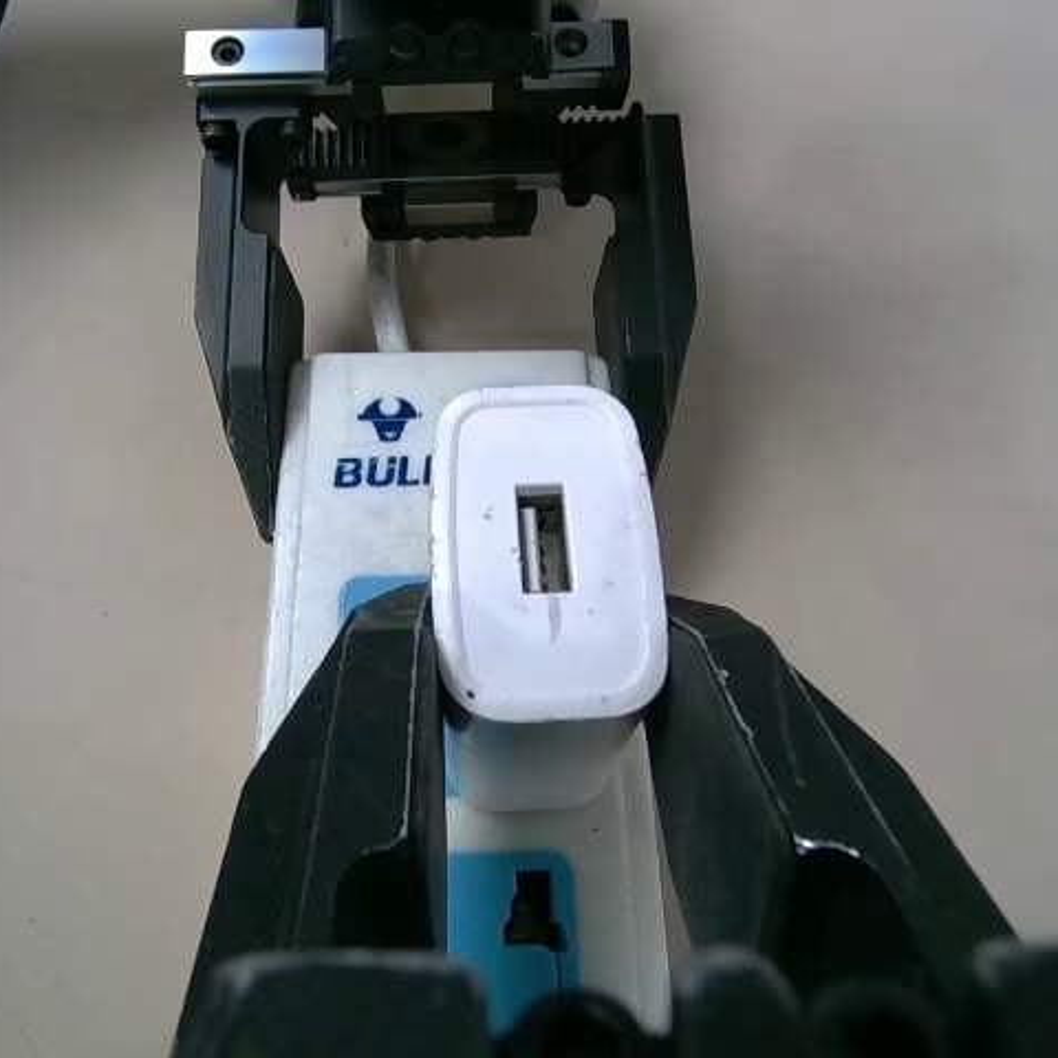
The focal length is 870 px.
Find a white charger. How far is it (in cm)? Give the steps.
Location: (545, 545)
Endpoints: (432, 606), (663, 586)
Size in the image = sqrt((663 - 432)**2 + (606 - 586)**2) = 232 px
Actual size ~ 2.3 cm
Depth = focal length * actual size / size in the image = 870 * 2.3 / 232 = 8.6 cm
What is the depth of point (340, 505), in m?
0.142
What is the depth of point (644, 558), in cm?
8.8
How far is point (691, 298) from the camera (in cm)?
15.4
